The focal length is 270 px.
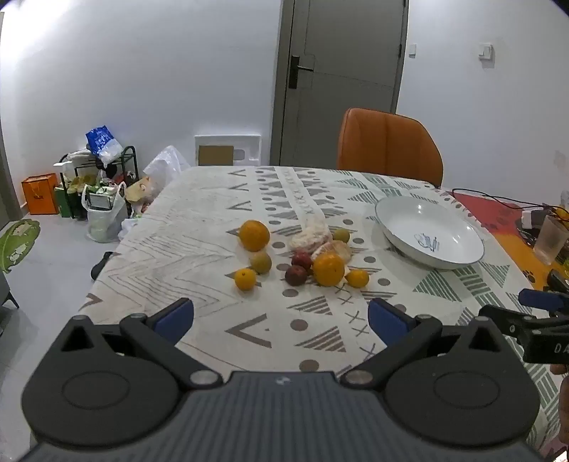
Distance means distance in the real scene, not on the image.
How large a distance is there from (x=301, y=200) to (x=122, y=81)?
176.9 cm

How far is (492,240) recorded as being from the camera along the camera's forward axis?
1.362 feet

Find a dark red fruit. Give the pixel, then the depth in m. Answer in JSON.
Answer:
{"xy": [296, 274], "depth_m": 0.305}

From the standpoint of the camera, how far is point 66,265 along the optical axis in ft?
4.140

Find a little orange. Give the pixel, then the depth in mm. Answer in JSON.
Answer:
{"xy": [245, 279], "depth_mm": 290}

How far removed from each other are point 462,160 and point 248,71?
139.1 cm

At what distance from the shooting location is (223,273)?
1.029 feet

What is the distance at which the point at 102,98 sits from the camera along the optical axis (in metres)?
1.391

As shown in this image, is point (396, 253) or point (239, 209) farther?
point (239, 209)

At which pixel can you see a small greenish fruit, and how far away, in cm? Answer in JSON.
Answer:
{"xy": [260, 261], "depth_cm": 31.7}

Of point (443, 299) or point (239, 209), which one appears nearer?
point (443, 299)

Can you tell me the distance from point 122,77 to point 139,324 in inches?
79.28

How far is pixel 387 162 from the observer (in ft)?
3.039

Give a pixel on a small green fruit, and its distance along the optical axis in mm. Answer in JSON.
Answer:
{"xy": [341, 235], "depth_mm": 378}

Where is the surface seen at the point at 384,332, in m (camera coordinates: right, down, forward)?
(0.051, 0.048, 0.120)

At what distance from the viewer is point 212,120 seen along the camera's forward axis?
5.340 ft

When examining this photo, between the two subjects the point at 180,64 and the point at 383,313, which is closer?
the point at 383,313

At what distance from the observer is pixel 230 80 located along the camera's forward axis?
149.4 centimetres

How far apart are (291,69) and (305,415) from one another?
1833 mm

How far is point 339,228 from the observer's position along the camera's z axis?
0.385 meters

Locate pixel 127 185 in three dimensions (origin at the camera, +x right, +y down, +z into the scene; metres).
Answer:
(-1.091, -0.367, 1.615)
